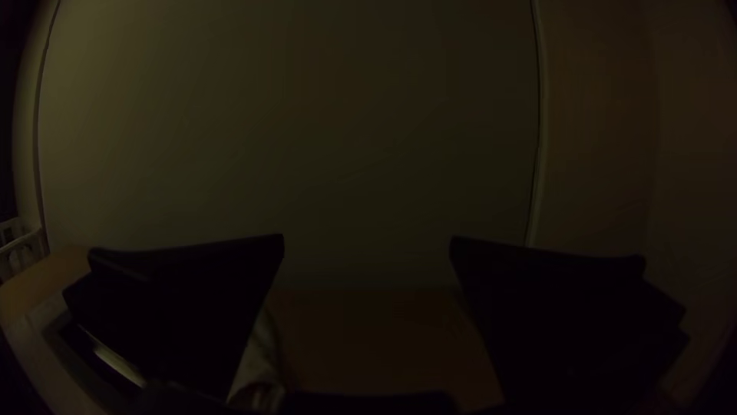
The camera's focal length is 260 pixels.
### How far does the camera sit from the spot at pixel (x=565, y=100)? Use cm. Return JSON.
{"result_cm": 54.0}

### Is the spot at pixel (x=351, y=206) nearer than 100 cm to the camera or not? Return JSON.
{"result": true}

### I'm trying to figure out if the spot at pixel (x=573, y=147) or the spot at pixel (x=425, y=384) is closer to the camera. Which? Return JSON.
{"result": "spot at pixel (x=425, y=384)"}

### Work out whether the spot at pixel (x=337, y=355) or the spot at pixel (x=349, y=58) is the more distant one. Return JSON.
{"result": "spot at pixel (x=349, y=58)"}

